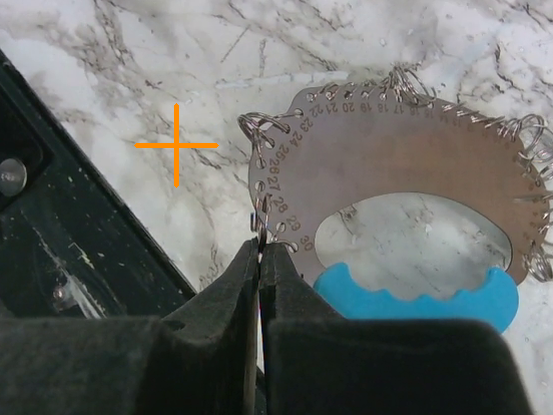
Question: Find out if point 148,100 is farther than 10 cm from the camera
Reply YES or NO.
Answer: YES

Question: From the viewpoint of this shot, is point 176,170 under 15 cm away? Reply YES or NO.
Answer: NO

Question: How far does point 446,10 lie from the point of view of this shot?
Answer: approximately 23.6 cm

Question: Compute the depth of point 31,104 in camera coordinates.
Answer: approximately 31.8 cm

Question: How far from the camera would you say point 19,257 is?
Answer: approximately 31.2 cm

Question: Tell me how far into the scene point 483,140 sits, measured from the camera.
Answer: approximately 19.7 cm

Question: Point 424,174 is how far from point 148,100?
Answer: approximately 20.2 cm

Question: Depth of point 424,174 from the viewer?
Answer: approximately 19.1 cm

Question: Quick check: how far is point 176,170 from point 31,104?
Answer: approximately 14.6 cm

